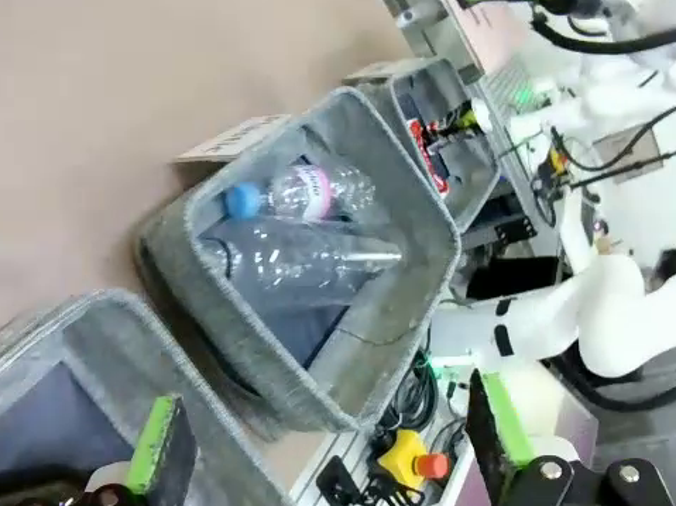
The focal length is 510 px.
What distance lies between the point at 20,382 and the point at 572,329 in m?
0.78

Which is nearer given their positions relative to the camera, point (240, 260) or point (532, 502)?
point (532, 502)

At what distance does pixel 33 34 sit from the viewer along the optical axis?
0.34 m

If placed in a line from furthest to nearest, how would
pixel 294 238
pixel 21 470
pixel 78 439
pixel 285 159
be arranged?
pixel 285 159
pixel 294 238
pixel 78 439
pixel 21 470

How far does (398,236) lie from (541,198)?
1472 millimetres

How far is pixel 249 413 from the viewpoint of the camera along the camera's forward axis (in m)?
0.43

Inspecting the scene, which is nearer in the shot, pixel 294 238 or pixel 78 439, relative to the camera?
pixel 78 439

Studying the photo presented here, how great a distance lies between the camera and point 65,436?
29.8 cm

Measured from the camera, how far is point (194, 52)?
480 millimetres

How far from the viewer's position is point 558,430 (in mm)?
1078

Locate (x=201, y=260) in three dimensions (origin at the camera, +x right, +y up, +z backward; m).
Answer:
(-0.089, -0.004, -0.326)

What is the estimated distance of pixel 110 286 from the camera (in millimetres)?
360

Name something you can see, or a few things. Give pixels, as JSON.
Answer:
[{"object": "red can", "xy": [419, 138]}]

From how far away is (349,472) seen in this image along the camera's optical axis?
0.70 m

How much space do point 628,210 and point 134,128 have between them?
317.1cm

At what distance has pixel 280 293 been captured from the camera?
0.42 m

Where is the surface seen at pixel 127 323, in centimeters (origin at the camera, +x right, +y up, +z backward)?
(-12.8, -4.3, -29.3)

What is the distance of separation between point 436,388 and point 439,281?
0.40 meters
